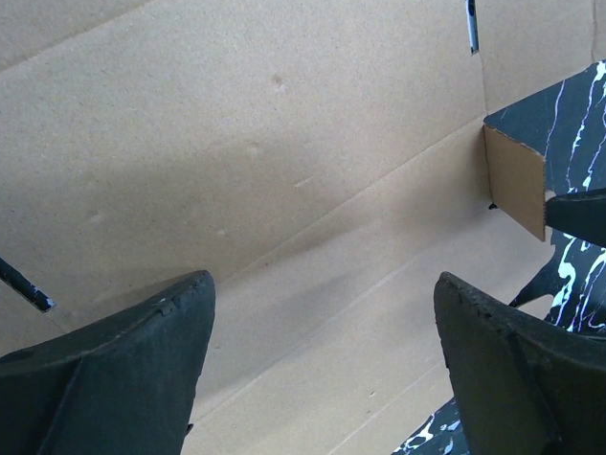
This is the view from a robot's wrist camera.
Q1. Tell me the sideways distance I'd have to cover to line up with the cardboard at (235, 136).
A1. 2.7 cm left

Q2. How far forward, along the gripper's axis, is the cardboard at (235, 136) from the tips of the jaws?
A2. 2.5 cm

